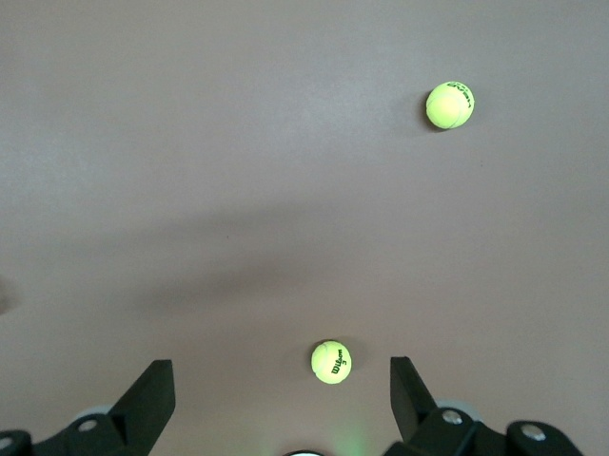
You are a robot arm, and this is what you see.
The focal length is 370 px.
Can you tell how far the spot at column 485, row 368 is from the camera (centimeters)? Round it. Around 67 centimeters
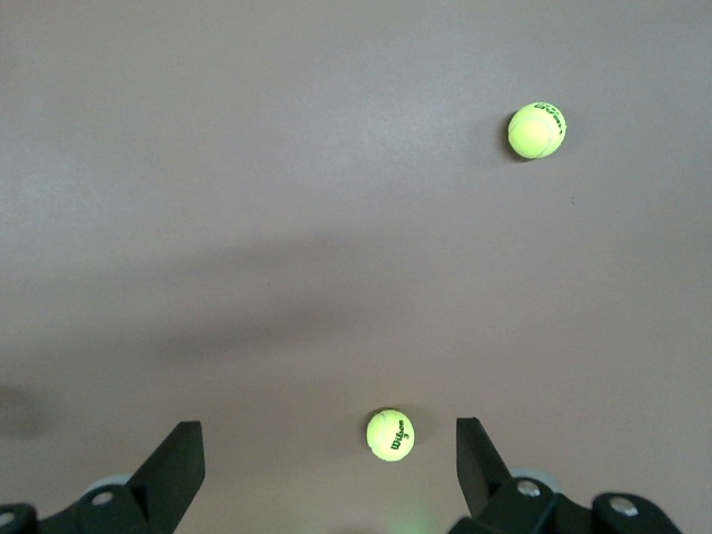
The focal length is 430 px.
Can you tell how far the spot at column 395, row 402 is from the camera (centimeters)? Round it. Around 64 centimeters
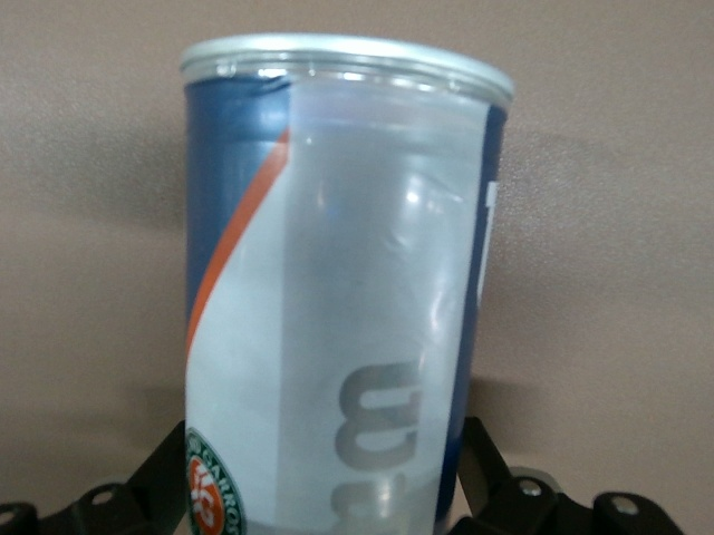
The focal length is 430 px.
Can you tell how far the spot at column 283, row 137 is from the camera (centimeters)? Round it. Around 8 centimeters
